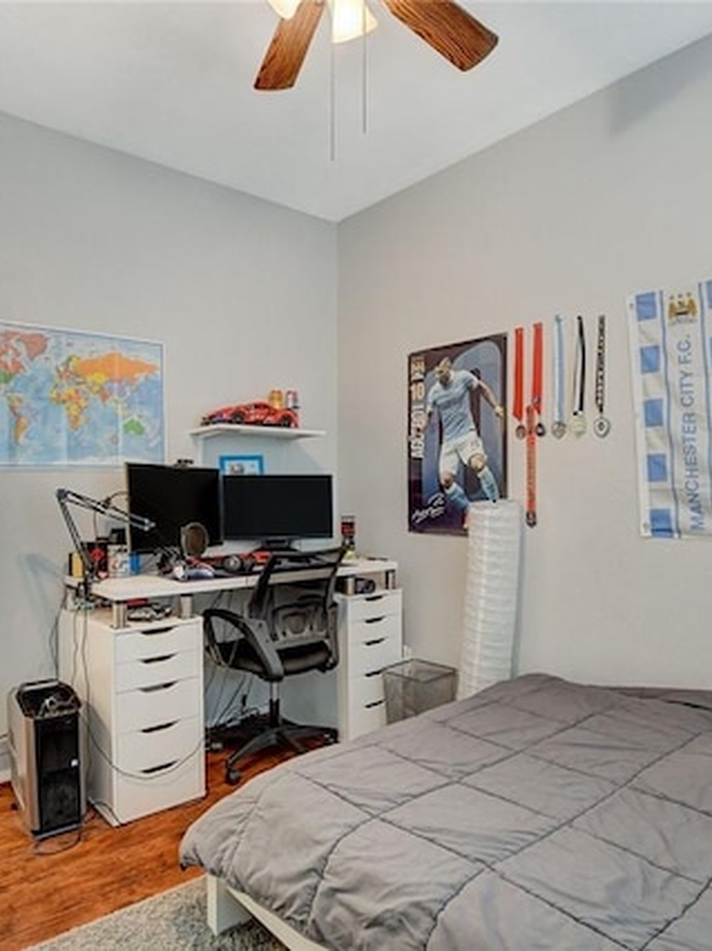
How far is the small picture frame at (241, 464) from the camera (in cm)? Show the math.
Edge pixels: (218, 465), (264, 464)
Actual span ≈ 23.8 cm
Span in the image = √((264 − 218)² + (465 − 464)²) = 46 px
Focal length ≈ 650 px
Depth = focal length × actual span / span in the image = 650 × 23.8 / 46 = 336.3 cm
